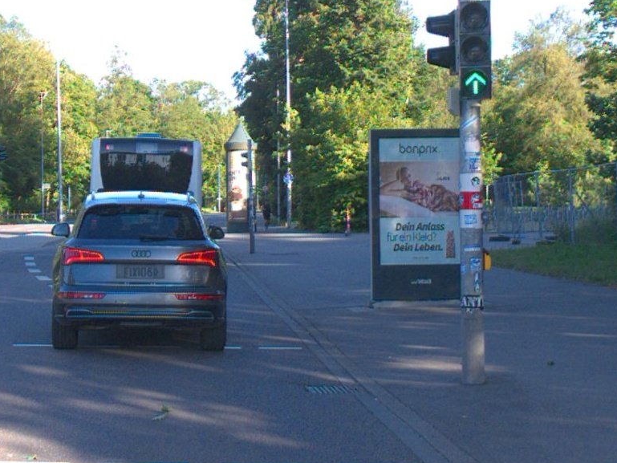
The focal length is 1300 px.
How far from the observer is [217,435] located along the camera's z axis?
889cm

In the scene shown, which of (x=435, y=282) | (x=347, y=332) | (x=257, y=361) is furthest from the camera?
(x=435, y=282)

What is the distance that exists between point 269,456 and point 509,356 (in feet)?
17.2

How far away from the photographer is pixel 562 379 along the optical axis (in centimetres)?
1119

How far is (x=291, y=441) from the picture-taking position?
28.9ft

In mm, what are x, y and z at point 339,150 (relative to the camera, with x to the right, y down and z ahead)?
(1442, -3617, 61231)

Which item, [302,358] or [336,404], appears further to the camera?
[302,358]

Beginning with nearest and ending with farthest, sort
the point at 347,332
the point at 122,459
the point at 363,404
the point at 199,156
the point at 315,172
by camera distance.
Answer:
the point at 122,459, the point at 363,404, the point at 347,332, the point at 199,156, the point at 315,172

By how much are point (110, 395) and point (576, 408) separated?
12.0 ft

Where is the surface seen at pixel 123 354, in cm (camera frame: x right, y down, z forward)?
(-192, 122, 1342)

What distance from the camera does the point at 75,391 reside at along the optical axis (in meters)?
10.8

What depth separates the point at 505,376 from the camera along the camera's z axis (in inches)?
458

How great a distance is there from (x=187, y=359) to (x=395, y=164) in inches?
248

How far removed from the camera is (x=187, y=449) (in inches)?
330

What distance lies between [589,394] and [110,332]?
5243 millimetres

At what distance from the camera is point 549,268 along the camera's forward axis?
24.5 m

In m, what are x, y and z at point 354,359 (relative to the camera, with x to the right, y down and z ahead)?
(0.46, 1.25, 13.40)

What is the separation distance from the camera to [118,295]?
12684 millimetres

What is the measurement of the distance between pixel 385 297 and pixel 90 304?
6.78 metres

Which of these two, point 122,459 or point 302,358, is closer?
point 122,459

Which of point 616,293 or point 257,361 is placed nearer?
point 257,361

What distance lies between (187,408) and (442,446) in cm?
219

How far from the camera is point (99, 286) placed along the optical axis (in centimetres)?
1278
